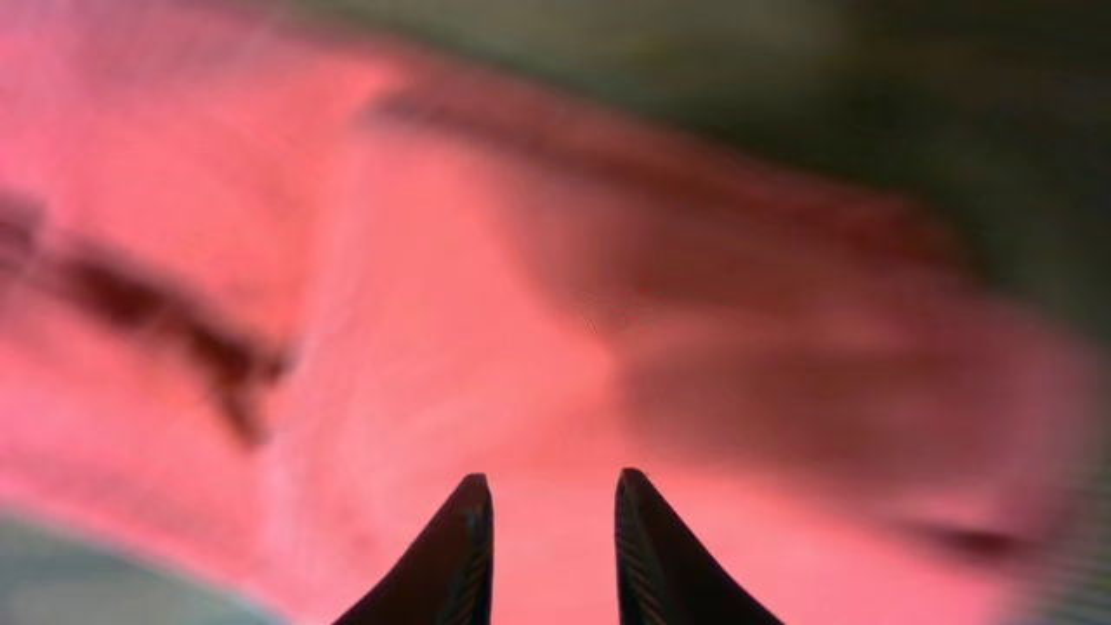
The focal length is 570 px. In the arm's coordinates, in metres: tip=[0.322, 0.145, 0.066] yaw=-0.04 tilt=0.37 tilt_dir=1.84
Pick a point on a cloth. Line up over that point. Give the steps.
Cloth: pixel (561, 297)
Going straight down, the gripper lands at: (581, 405)
Gap right in the picture ~ -0.006 m
Gap up in the picture ~ 0.033 m
Picture right, in the arm's axes = (cos(yaw), sin(yaw)) = (cos(-0.04), sin(-0.04)) = (0.999, -0.040)
Picture up, in the arm's axes = (-sin(yaw), cos(yaw)) = (0.040, 0.999)
Move = gap right * picture right + gap up * picture up = -0.006 * (0.999, -0.040) + 0.033 * (0.040, 0.999) = (-0.005, 0.033) m
Target = tip + move = (0.322, 0.145) + (-0.005, 0.033) = (0.317, 0.178) m
Length of the move = sqrt((-0.005)**2 + 0.033**2) = 0.033 m
Lined up already (within 0.02 m)? 0.033 >= 0.02, so no
